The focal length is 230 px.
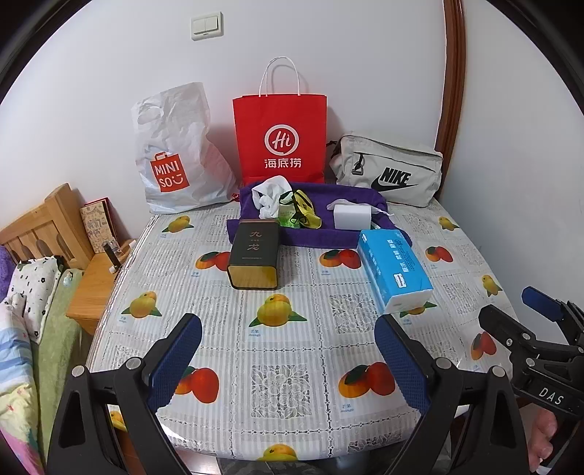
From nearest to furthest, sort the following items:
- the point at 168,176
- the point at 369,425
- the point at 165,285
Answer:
the point at 369,425 < the point at 165,285 < the point at 168,176

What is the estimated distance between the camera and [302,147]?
1.722 feet

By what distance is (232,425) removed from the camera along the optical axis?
218mm

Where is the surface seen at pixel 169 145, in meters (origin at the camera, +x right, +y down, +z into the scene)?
(-0.262, -0.240, 0.402)

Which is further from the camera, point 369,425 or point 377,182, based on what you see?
point 377,182

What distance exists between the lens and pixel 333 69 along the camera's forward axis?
480mm

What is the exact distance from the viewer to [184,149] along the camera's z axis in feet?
1.38

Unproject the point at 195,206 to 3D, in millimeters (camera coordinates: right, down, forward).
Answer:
(-243, -124, 542)

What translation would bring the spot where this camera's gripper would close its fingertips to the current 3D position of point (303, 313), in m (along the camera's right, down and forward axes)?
(0.025, 0.060, 0.218)

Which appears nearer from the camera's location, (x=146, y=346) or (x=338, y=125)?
(x=146, y=346)

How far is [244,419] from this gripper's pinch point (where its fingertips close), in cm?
20.8

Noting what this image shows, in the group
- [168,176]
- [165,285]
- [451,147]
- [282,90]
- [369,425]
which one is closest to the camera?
[369,425]

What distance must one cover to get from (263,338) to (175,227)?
1.221 feet

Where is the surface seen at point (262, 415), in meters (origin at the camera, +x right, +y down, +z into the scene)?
(-0.033, 0.206, 0.231)

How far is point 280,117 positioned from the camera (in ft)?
1.54

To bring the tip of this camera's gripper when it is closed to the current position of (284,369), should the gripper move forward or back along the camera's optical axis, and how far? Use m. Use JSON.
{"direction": "forward", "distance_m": 0.150}

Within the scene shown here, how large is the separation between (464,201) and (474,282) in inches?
16.02

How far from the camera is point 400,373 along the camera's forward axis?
0.08m

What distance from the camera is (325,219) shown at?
1.706 ft

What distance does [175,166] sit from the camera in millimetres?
437

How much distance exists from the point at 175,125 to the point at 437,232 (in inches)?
27.06

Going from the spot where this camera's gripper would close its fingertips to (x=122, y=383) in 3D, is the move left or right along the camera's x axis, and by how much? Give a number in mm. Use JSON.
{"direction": "left", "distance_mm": 59}

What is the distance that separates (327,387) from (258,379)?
0.305 feet

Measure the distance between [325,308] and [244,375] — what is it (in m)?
0.17

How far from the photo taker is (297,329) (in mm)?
326

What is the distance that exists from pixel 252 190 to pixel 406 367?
49.8 centimetres

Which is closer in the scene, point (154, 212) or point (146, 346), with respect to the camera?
point (146, 346)
